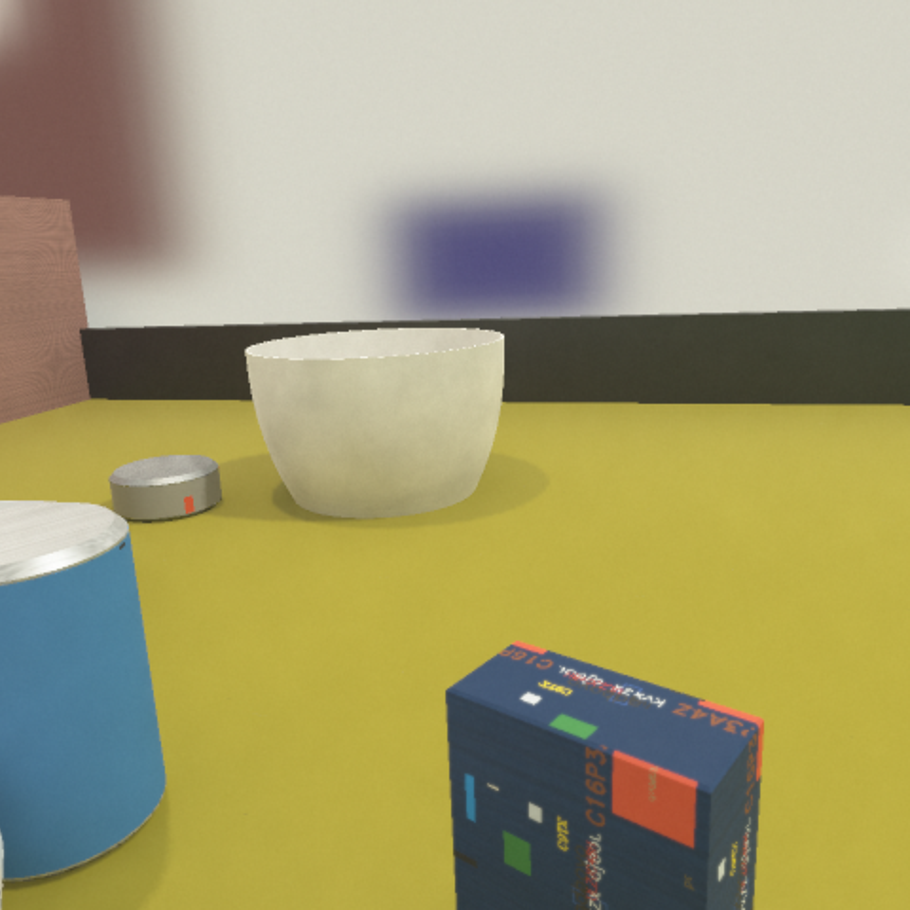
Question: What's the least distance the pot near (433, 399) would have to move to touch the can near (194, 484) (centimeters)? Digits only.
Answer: 4.4

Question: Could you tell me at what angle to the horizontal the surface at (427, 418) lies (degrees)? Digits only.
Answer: 83

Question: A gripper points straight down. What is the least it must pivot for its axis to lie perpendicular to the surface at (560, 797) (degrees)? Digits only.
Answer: 90

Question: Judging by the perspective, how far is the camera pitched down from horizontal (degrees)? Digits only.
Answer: 14

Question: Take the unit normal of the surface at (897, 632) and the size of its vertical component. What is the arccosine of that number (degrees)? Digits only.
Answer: 0

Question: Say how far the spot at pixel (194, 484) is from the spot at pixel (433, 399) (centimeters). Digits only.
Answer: 20.5

